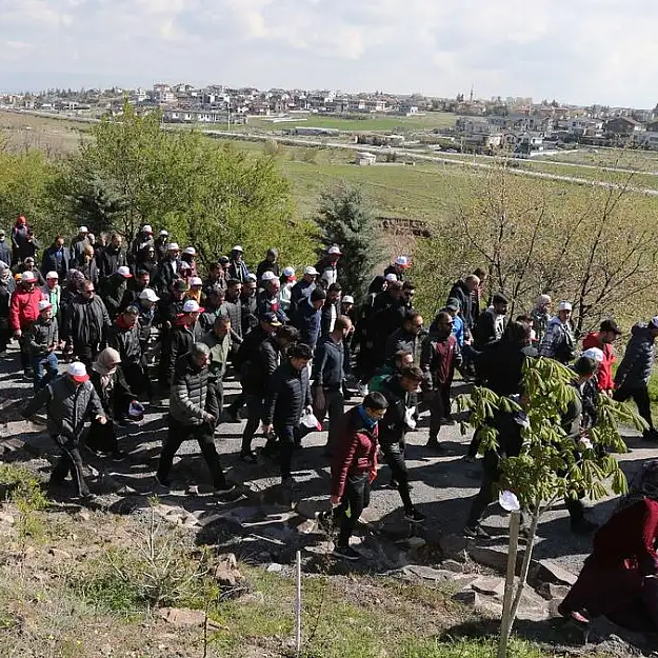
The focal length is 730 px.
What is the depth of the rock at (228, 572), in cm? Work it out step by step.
Edges: (220, 556), (234, 591)
Physical size ≈ 38.5 cm
Size in pixels = √((234 − 220)² + (591 − 556)²) = 38 px
Distance from the camera = focal length × physical size ÷ size in pixels = 730 × 38.5 ÷ 38 = 739.6 cm
